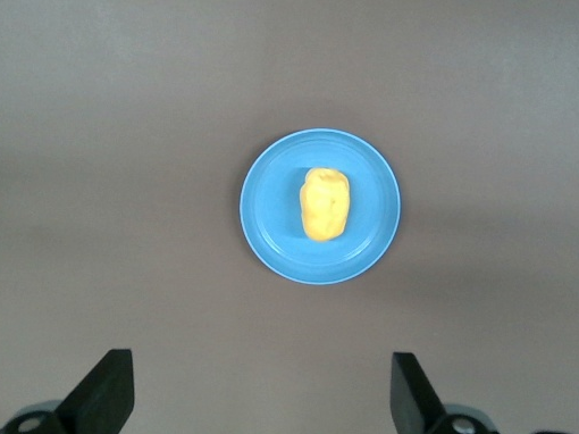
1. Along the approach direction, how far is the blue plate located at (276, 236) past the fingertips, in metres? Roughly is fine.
Roughly 0.40 m ahead of the tips.
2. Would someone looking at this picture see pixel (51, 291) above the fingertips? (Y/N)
Y.
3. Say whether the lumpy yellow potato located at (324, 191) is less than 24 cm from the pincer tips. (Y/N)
N
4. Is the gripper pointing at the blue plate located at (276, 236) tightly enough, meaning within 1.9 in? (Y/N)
Y
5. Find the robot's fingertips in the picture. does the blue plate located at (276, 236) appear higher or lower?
The blue plate located at (276, 236) is higher in the picture.
